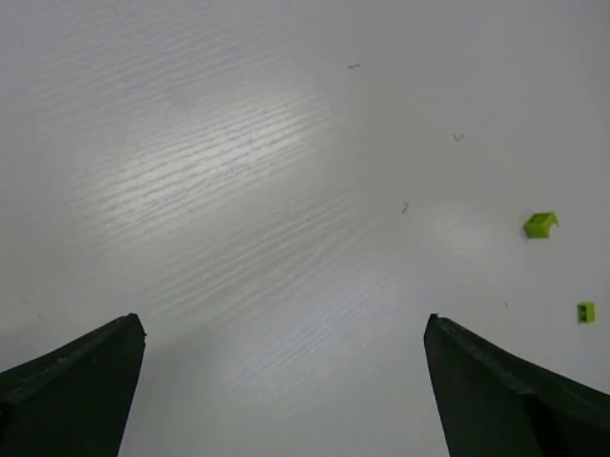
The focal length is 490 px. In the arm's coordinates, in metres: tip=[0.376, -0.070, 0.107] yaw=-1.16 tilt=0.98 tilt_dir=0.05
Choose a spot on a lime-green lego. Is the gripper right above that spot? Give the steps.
Lime-green lego: pixel (538, 227)
Going straight down, the gripper lands at: (192, 311)
Gap right in the image ≈ 0.252 m
Gap up in the image ≈ 0.050 m
Image right, in the arm's axes = (cos(yaw), sin(yaw)) = (cos(-1.16), sin(-1.16)) = (0.399, -0.917)
Image up, in the arm's axes = (-sin(yaw), cos(yaw)) = (0.917, 0.399)
Move = gap right × image right + gap up × image up = 0.252 × (0.399, -0.917) + 0.050 × (0.917, 0.399) = (0.146, -0.211) m
New position = tip + move = (0.376, -0.070) + (0.146, -0.211) = (0.522, -0.281) m
Length of the move = √(0.146² + (-0.211)²) = 0.257 m
Lined up (within 0.02 m)? 0.257 ≥ 0.02, so no
